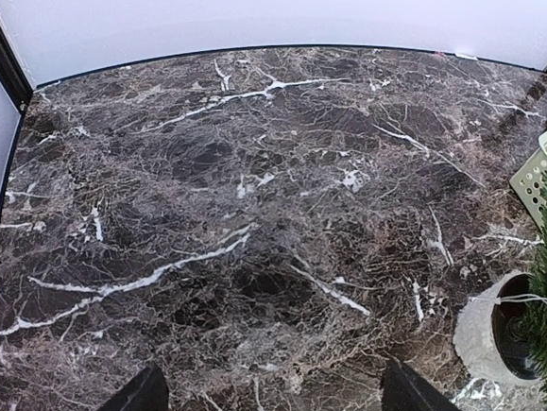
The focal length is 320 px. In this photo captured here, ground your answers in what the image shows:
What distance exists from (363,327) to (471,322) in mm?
100

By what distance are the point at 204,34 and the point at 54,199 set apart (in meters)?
0.310

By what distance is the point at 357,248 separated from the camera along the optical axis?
302 millimetres

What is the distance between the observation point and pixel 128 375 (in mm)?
225

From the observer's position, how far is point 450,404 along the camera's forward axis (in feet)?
0.199

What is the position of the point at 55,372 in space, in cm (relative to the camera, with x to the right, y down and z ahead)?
(-19.2, 14.7, 21.4)

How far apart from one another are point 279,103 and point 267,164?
9.6cm

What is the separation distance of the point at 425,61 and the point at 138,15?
0.460 metres

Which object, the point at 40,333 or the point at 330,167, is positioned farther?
the point at 330,167

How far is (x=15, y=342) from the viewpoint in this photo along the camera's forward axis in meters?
0.219

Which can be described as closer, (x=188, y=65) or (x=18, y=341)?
(x=18, y=341)

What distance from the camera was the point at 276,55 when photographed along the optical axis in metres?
0.433

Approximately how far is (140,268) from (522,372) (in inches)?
13.70

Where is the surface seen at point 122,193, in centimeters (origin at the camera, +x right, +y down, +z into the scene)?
(-15.4, -1.3, 30.6)

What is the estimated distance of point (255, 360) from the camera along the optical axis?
0.802ft

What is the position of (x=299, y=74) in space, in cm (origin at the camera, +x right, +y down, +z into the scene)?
(3.5, -17.9, 41.7)

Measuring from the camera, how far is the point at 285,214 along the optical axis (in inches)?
12.27

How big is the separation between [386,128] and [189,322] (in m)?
0.317

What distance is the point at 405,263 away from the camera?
11.75 inches

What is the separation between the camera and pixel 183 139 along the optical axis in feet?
1.131

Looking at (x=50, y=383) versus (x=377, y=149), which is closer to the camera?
(x=50, y=383)

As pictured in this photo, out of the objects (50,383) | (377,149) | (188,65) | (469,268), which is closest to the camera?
(50,383)

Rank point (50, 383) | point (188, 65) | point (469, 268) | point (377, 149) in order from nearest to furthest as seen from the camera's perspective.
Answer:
1. point (50, 383)
2. point (469, 268)
3. point (377, 149)
4. point (188, 65)
